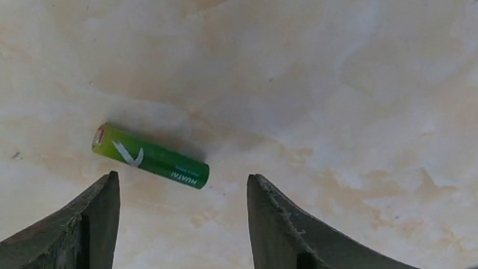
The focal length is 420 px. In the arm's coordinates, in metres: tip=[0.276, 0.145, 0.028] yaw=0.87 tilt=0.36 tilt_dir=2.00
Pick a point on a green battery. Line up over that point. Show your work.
Green battery: at (117, 144)
Going straight down, the gripper lands at: (179, 169)
Error right in the picture ≈ -0.022 m
Error up in the picture ≈ 0.013 m
Picture right, in the arm's axes = (cos(yaw), sin(yaw)) = (cos(0.87), sin(0.87)) = (0.645, 0.764)
Picture up, in the arm's axes = (-sin(yaw), cos(yaw)) = (-0.764, 0.645)
Move = error right × picture right + error up × picture up = -0.022 × (0.645, 0.764) + 0.013 × (-0.764, 0.645) = (-0.024, -0.008) m
Goal = tip + move = (0.276, 0.145) + (-0.024, -0.008) = (0.252, 0.137) m
Distance to move = √((-0.024)² + (-0.008)²) = 0.025 m
Lined up already (within 0.02 m)? 0.025 ≥ 0.02, so no
